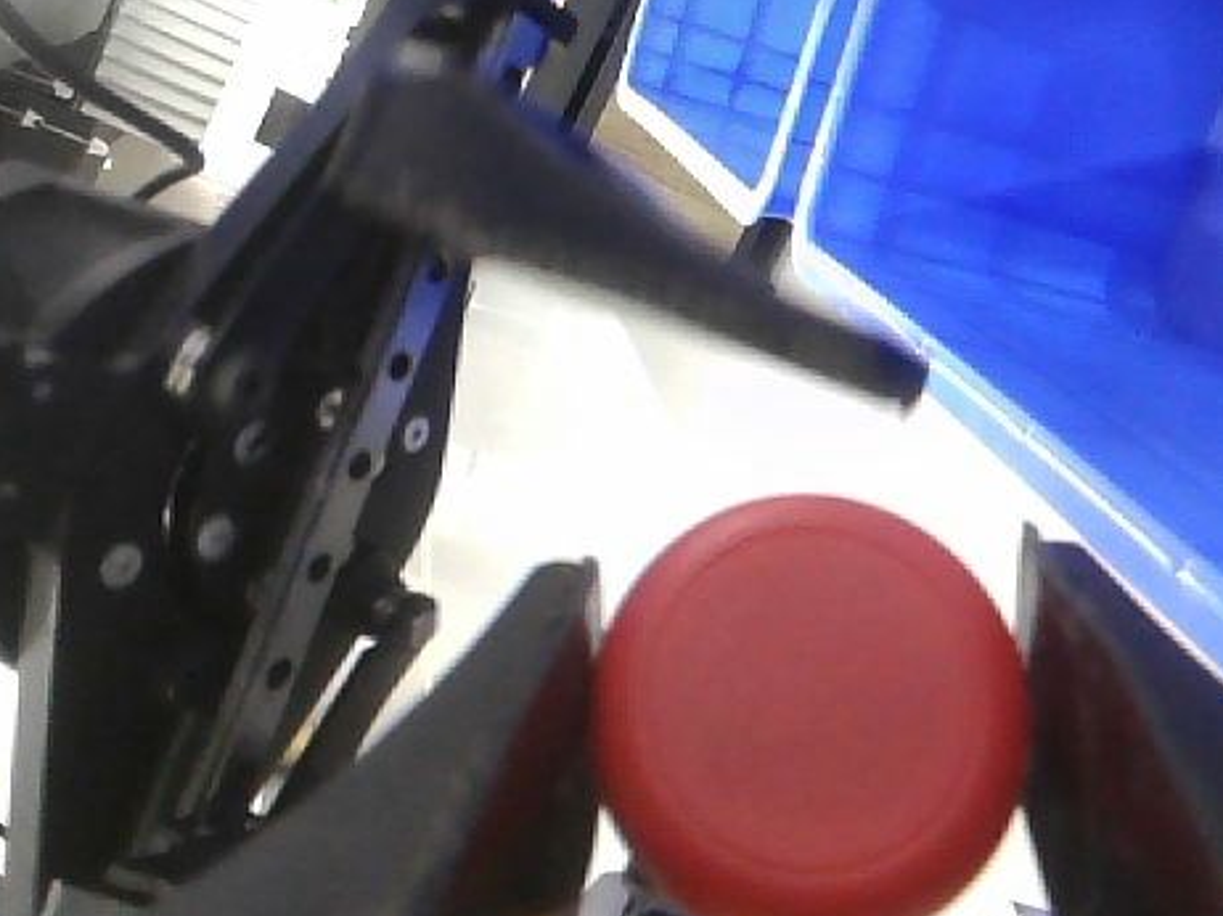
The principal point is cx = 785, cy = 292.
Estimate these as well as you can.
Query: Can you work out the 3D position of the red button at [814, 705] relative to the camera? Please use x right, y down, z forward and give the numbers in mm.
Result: (2, 34, 108)
